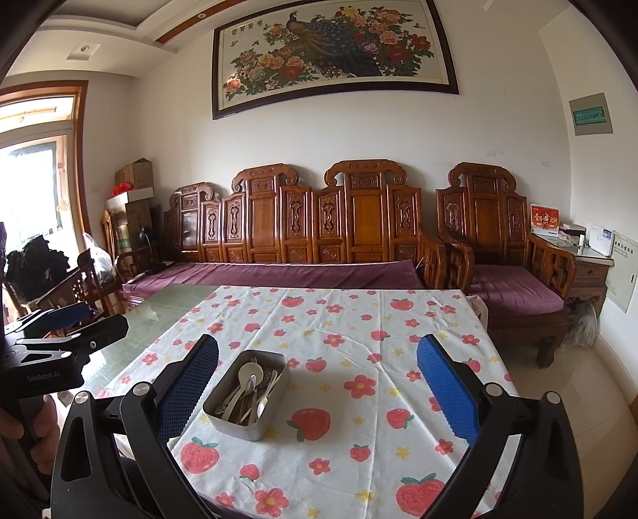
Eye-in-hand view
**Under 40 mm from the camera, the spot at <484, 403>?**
No.

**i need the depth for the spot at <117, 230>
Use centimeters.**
Depth: 163.0 cm.

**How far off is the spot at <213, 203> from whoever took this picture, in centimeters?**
I'd say 175.9 cm.

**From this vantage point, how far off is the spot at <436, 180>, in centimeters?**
Close to 138.5 cm.

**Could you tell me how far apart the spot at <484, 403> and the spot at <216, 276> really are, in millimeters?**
It's about 1600 mm.

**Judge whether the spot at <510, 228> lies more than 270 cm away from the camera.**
No.

